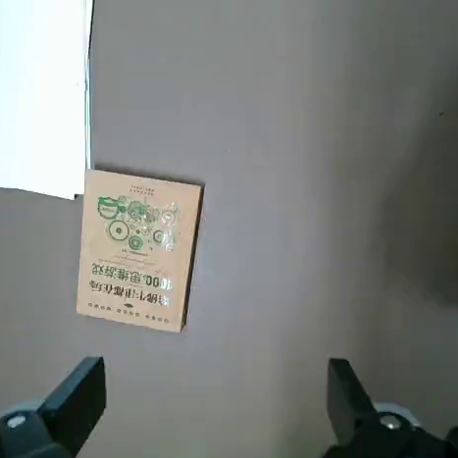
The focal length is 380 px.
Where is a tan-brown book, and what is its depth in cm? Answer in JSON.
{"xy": [140, 221], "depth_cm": 56.7}
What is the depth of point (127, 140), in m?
0.555
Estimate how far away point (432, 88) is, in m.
0.509
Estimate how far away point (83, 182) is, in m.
0.573
